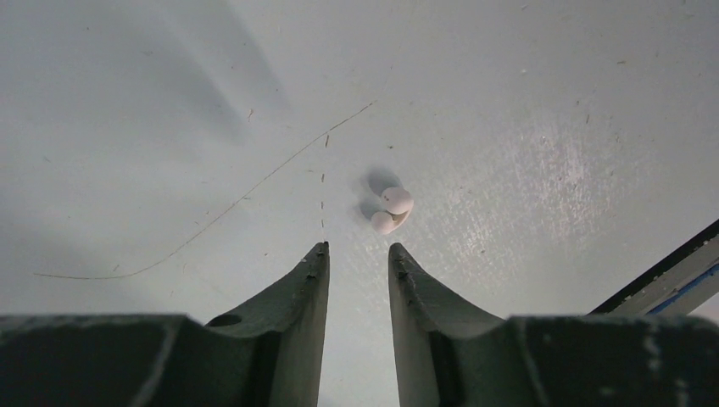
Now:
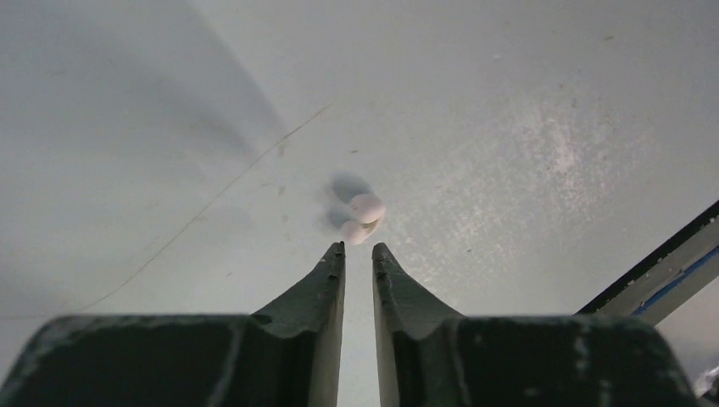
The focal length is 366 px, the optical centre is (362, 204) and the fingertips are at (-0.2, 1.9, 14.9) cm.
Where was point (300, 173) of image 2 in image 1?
[341, 163]
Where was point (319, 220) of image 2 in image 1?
[353, 209]
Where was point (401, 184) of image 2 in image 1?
[428, 181]
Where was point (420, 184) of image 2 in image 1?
[445, 183]
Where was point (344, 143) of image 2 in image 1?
[383, 139]
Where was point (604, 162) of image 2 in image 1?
[611, 177]
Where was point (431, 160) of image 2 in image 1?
[457, 161]
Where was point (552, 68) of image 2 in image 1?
[571, 85]
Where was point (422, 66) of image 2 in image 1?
[458, 74]
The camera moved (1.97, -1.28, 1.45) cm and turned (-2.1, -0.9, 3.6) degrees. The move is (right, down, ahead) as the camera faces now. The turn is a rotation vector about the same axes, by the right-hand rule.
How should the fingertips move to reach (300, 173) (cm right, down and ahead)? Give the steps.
Same point in image 1: (341, 163)
Lens distortion: small
Corrected for the turn = (341, 163) rotated by (2.1, 0.9, -3.6) degrees = (344, 151)
Parallax in x = 344 − 300 = 44 px
Pixels from centre = 344 − 362 = -18 px
Depth = (focal length × move right − pixels from centre × move ahead) / parallax = (366 × 1.97 − (-18) × 1.45) / 44 = (721.02 − (-26.1)) / 44 = 747.12 / 44 = 17.0 cm
Right of the camera = (x − centre x) × depth / focal length = (300 − 362) × 17.0 / 366 = -2.9 cm
Down from the camera = (y − centre y) × depth / focal length = (173 − 204) × 17.0 / 366 = -1.4 cm
Offset = (right, down, depth) − fingertips = (-2.9, -1.4, 17.0) − (-0.2, 1.9, 14.9) = (-2.7, -3.3, 2.1) cm
Is that point where the fingertips would close? no
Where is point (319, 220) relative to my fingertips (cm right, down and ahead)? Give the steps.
Same point in image 1: (353, 209)
Lens distortion: small
Corrected for the turn = (353, 209) rotated by (2.1, 0.9, -3.6) degrees = (359, 196)
Parallax in x = 359 − 319 = 40 px
Pixels from centre = 359 − 362 = -3 px
Depth = (focal length × move right − pixels from centre × move ahead) / parallax = (366 × 1.97 − (-3) × 1.45) / 40 = (721.02 − (-4.35)) / 40 = 725.37 / 40 = 18.1 cm
Right of the camera = (x − centre x) × depth / focal length = (319 − 362) × 18.1 / 366 = -2.1 cm
Down from the camera = (y − centre y) × depth / focal length = (220 − 204) × 18.1 / 366 = 0.8 cm
Offset = (right, down, depth) − fingertips = (-2.1, 0.8, 18.1) − (-0.2, 1.9, 14.9) = (-1.9, -1.1, 3.2) cm
Is that point where the fingertips would close? no
